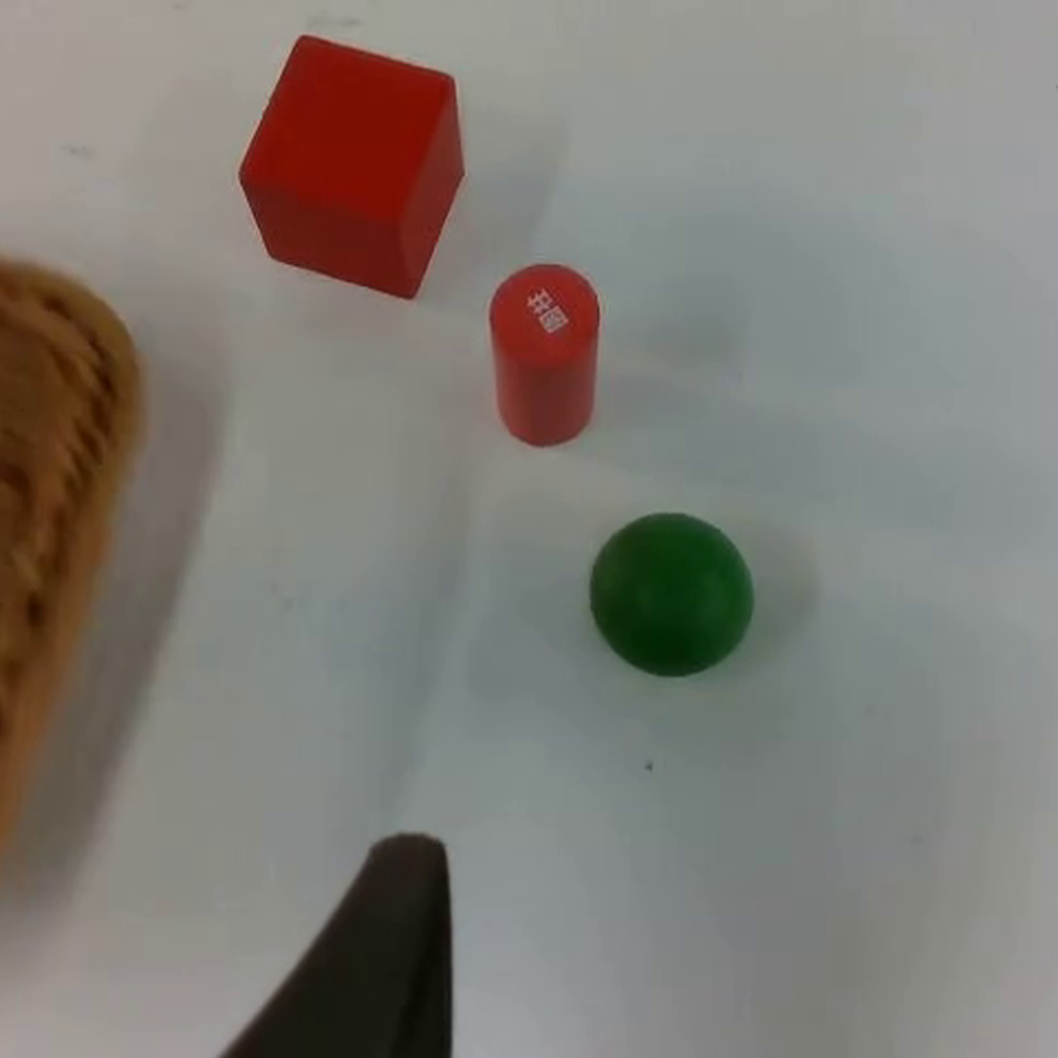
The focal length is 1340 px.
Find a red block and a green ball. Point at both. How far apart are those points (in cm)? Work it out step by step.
Red block: pixel (355, 164), depth ~ 37.8 cm
Green ball: pixel (673, 585), depth ~ 34.9 cm
Gap in the image plane ~ 14.6 cm
Depth gap = 37.8 - 34.9 = 2.9 cm
Total distance = sqrt(gap in the image plane**2 + depth gap**2) = sqrt(14.6**2 + 2.9**2) = 14.9 cm
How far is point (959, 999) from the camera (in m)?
0.350
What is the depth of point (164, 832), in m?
0.368
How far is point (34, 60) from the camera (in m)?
0.447
